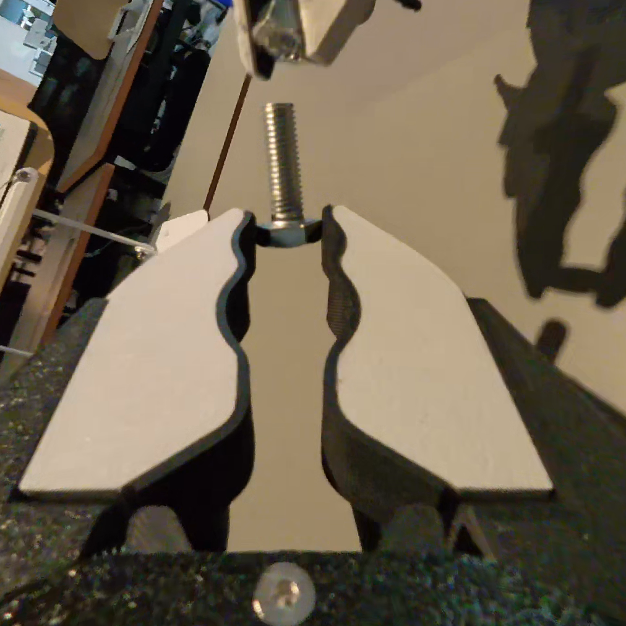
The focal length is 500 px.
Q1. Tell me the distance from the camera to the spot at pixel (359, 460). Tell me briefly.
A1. The depth of the spot at pixel (359, 460) is 7.3 centimetres.

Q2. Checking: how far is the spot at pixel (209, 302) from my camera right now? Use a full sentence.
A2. From the viewpoint of this photo, the spot at pixel (209, 302) is 9.4 centimetres away.

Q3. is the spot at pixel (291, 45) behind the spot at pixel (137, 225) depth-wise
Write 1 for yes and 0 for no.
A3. 0

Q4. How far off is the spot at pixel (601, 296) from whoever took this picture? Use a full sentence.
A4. The spot at pixel (601, 296) has a depth from the camera of 17.6 centimetres.

